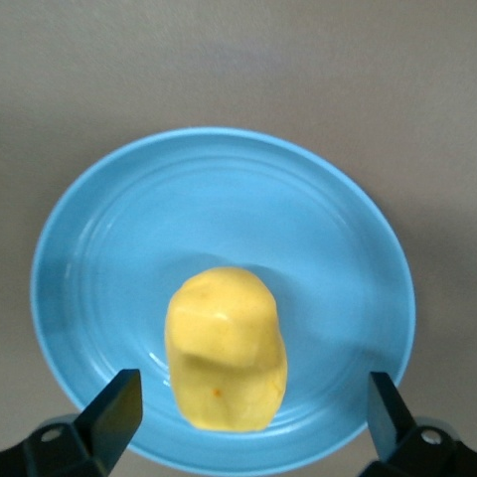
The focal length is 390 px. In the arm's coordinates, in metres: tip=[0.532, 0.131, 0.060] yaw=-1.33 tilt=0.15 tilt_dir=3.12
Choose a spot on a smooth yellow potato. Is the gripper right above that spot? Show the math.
Smooth yellow potato: at (223, 335)
Going straight down, the gripper lands at: (261, 360)
Error right in the picture: about -0.016 m
Error up in the picture: about 0.013 m
Picture right, in the arm's axes = (cos(yaw), sin(yaw)) = (cos(-1.33), sin(-1.33)) = (0.238, -0.971)
Picture up, in the arm's axes = (-sin(yaw), cos(yaw)) = (0.971, 0.238)
Move = error right * picture right + error up * picture up = -0.016 * (0.238, -0.971) + 0.013 * (0.971, 0.238) = (0.009, 0.019) m
Target = tip + move = (0.532, 0.131) + (0.009, 0.019) = (0.541, 0.150) m
Length of the move = sqrt(0.009^2 + 0.019^2) = 0.021 m
Lined up (within 0.02 m)? 0.021 >= 0.02, so no
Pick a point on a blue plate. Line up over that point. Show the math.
Blue plate: at (183, 203)
Going straight down, the gripper lands at: (261, 360)
Error right in the picture: about -0.042 m
Error up in the picture: about 0.067 m
Picture right, in the arm's axes = (cos(yaw), sin(yaw)) = (cos(-1.33), sin(-1.33)) = (0.238, -0.971)
Picture up, in the arm's axes = (-sin(yaw), cos(yaw)) = (0.971, 0.238)
Move = error right * picture right + error up * picture up = -0.042 * (0.238, -0.971) + 0.067 * (0.971, 0.238) = (0.055, 0.057) m
Target = tip + move = (0.532, 0.131) + (0.055, 0.057) = (0.587, 0.188) m
Length of the move = sqrt(0.055^2 + 0.057^2) = 0.079 m
Lined up to begin with (within 0.02 m)? 0.079 >= 0.02, so no
